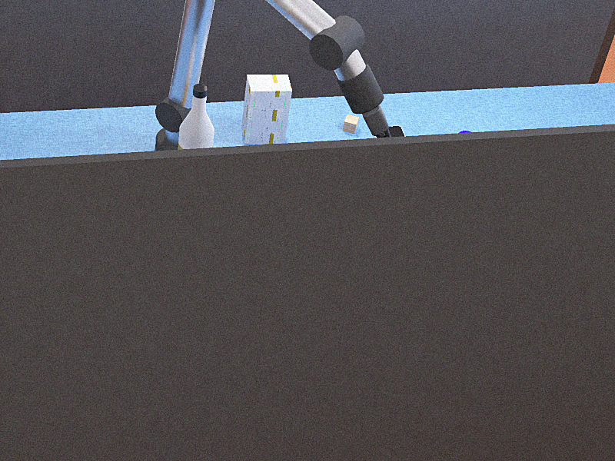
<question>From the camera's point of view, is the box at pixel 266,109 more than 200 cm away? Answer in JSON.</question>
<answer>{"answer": true}</answer>
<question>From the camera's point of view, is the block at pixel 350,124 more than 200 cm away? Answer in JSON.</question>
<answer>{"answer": true}</answer>
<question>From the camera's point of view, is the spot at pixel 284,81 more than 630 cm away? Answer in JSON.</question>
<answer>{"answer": false}</answer>
